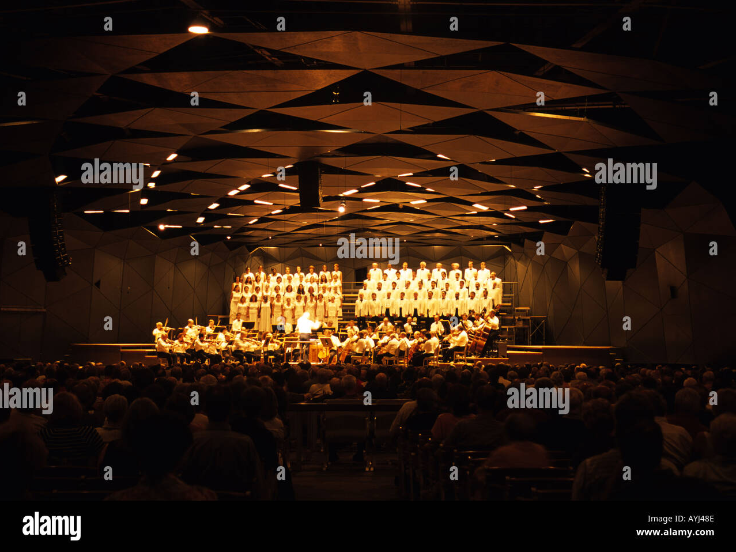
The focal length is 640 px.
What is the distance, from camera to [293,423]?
408 inches

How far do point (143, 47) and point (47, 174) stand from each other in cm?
818

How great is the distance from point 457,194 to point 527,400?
1738 cm

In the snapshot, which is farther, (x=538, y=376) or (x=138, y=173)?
(x=138, y=173)

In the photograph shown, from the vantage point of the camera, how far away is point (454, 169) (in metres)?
21.5

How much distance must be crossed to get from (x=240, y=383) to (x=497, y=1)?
24.2 ft

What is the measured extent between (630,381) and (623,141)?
939 centimetres

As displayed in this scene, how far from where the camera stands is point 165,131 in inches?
641

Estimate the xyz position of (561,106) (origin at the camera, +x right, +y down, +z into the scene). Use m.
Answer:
(4.67, -4.10, 15.35)

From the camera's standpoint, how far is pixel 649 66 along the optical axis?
11.6 m

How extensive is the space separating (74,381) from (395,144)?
42.9 ft

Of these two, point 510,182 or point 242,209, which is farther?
point 242,209

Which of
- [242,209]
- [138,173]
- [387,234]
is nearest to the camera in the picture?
[138,173]

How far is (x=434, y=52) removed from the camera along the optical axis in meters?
11.7

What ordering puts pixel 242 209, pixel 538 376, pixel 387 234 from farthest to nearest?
pixel 387 234 → pixel 242 209 → pixel 538 376

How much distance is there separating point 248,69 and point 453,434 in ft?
30.9

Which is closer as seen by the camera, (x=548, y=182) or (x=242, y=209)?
(x=548, y=182)

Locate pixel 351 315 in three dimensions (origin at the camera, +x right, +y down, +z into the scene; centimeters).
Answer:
(-97, 238, 3822)

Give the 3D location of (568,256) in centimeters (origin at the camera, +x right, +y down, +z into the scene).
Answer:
(1029, -99, 3259)

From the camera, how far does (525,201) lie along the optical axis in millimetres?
25935

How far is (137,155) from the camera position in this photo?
59.9 ft

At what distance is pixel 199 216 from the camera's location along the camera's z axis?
96.4 ft

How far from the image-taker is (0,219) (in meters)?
23.8
